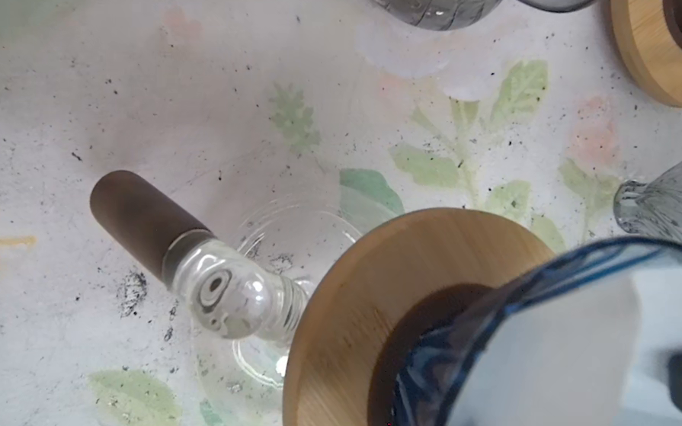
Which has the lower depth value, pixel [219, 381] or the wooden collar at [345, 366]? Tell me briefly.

The wooden collar at [345, 366] is nearer the lens.

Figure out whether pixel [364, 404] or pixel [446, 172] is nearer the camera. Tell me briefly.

Pixel [364, 404] is nearer the lens.

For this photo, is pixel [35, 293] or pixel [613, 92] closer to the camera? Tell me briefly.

Should be pixel [35, 293].

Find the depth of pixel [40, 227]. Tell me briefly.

The camera is 21.5 cm from pixel [40, 227].

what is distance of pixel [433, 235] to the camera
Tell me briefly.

Pixel [433, 235] sits about 14.5 cm away.

